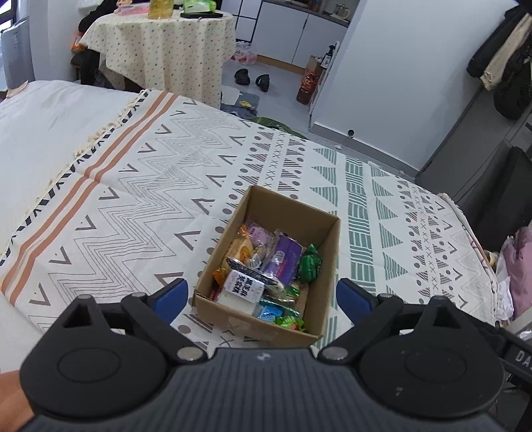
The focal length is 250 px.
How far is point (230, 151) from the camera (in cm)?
59.7
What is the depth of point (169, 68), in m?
0.69
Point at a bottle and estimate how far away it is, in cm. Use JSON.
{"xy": [309, 83], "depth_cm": 172.7}
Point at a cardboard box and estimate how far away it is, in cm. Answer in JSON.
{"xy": [272, 210], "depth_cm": 41.1}
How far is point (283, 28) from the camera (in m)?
2.00
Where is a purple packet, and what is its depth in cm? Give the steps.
Pixel: (281, 264)
Endpoints: (271, 254), (297, 264)
Apparent size = √((297 - 271)² + (264 - 254)²) = 28 px
Real size ≈ 4.4 cm
Depth = focal length · real size / apparent size = 250 · 4.4 / 28 = 39.3 cm
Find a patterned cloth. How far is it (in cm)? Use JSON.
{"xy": [176, 54], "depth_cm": 65.2}
